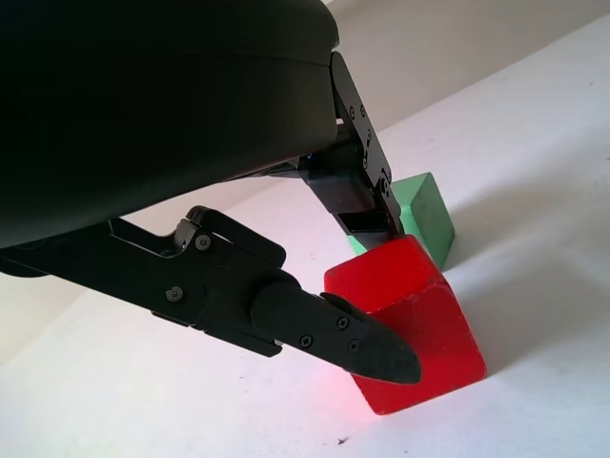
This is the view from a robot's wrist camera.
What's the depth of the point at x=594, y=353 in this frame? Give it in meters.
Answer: About 0.13m
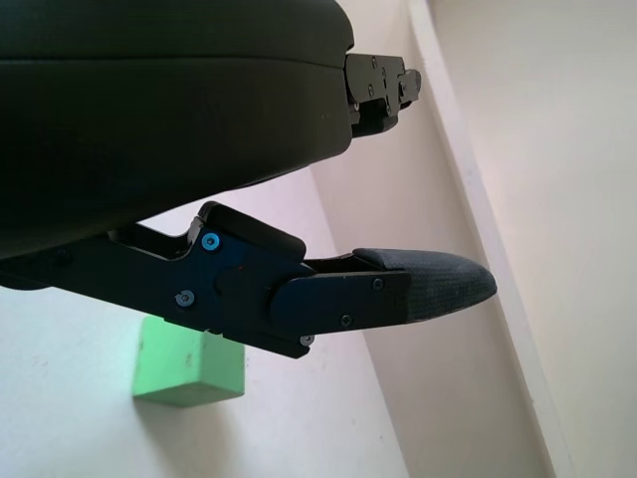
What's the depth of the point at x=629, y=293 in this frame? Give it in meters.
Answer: About 0.49m
